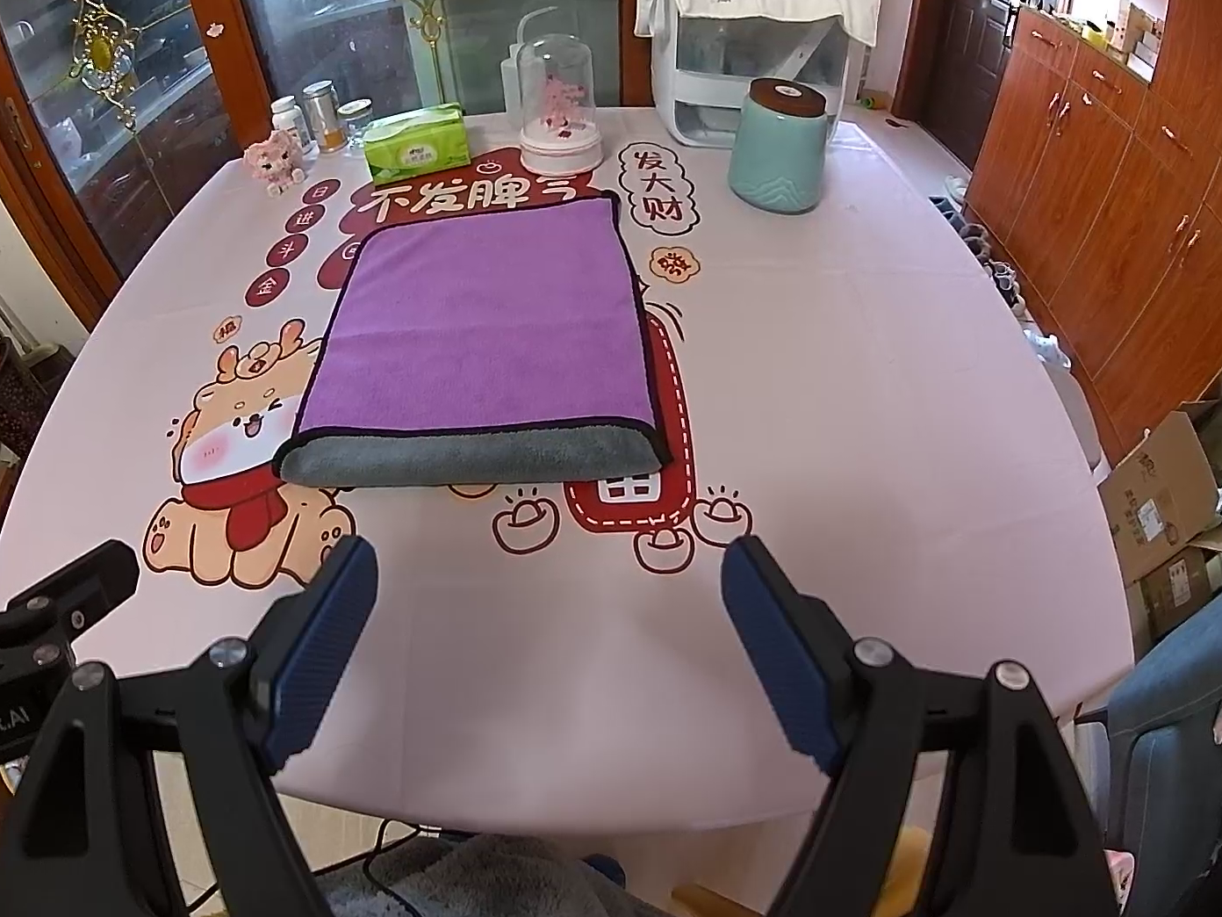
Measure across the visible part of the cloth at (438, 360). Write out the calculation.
Real size ≈ 29.2 cm
Edge pixels: (311, 379), (644, 331)
Size in pixels = √((644 - 311)² + (379 - 331)²) = 336 px
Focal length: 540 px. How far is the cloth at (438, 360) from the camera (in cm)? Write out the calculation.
Distance = focal length × real size / size in pixels = 540 × 29.2 / 336 = 46.9 cm
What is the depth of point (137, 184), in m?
0.977
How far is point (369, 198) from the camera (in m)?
0.630
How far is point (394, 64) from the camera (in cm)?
73.3
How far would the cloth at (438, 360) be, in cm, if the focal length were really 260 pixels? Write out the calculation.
Distance = focal length × real size / size in pixels = 260 × 29.2 / 336 = 22.6 cm
